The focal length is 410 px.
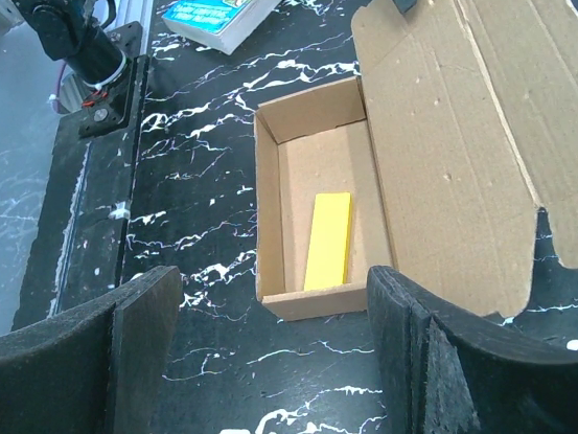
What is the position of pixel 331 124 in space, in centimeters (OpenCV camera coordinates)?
(4.0, -8.5, 38.6)

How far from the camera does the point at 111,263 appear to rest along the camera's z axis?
411 mm

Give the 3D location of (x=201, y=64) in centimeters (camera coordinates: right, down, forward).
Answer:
(-10.8, -18.7, 50.9)

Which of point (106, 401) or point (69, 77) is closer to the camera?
point (106, 401)

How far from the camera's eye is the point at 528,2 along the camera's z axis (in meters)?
0.22

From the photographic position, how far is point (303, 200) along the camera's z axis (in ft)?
1.19

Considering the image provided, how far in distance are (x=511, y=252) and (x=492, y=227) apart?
0.02 metres

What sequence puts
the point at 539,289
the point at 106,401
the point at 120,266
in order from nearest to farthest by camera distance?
1. the point at 106,401
2. the point at 539,289
3. the point at 120,266

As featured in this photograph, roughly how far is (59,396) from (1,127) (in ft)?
2.19

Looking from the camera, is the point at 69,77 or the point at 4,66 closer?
the point at 69,77

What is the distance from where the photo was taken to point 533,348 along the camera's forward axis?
0.07 m

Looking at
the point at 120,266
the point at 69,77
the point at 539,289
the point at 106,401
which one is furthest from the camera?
the point at 69,77

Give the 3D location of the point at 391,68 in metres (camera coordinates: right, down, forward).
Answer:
(0.077, -0.111, 0.309)

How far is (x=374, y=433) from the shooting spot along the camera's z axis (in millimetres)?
263

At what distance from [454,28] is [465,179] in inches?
4.23

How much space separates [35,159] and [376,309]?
21.55 inches

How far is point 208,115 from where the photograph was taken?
1.510ft

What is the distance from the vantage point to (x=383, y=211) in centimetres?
33.3

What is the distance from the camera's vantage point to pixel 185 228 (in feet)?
1.30

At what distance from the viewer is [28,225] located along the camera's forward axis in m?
0.48

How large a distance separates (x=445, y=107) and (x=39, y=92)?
0.60m

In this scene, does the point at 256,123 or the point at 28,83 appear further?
the point at 28,83

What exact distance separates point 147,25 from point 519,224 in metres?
0.58
